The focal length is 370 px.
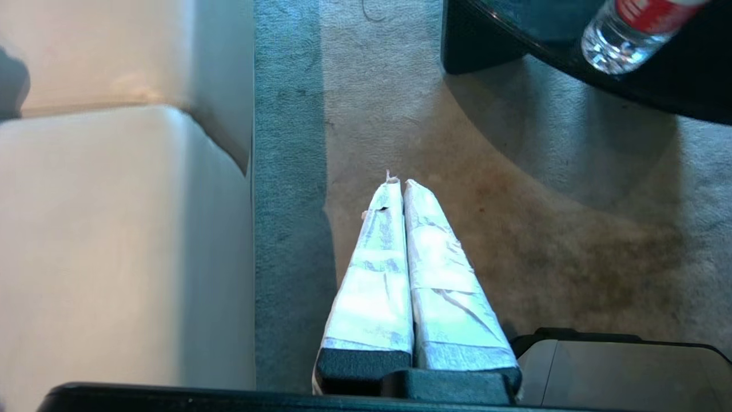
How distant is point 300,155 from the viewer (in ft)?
2.699

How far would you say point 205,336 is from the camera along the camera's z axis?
0.369 metres

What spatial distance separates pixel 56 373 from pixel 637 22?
57.4cm

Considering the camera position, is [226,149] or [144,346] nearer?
[144,346]

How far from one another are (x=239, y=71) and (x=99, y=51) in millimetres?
192

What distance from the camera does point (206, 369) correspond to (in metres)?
0.366

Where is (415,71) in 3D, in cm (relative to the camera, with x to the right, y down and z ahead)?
(11.6, -33.4, 87.6)

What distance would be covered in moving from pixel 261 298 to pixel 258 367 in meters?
0.130

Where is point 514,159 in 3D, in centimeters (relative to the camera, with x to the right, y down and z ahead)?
(32.5, -11.6, 81.2)

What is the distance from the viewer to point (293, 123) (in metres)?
0.843

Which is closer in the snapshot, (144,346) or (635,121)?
(144,346)

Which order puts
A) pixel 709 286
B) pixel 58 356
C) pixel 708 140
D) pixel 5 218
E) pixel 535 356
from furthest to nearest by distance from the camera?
1. pixel 708 140
2. pixel 709 286
3. pixel 535 356
4. pixel 5 218
5. pixel 58 356

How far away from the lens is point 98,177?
0.362 meters

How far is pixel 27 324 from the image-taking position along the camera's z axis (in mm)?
320

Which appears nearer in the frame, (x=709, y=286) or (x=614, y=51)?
(x=614, y=51)

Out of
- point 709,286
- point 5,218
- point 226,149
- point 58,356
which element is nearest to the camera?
point 58,356

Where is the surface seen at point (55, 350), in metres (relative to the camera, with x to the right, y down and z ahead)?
(-0.266, 0.118, 0.314)

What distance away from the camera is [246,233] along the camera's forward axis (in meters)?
0.559

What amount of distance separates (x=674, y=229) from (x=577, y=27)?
0.611m

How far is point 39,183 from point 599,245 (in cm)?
90.3

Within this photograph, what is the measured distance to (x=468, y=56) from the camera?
0.814m

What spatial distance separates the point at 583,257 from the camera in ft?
2.480

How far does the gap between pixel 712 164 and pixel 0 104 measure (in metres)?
1.222
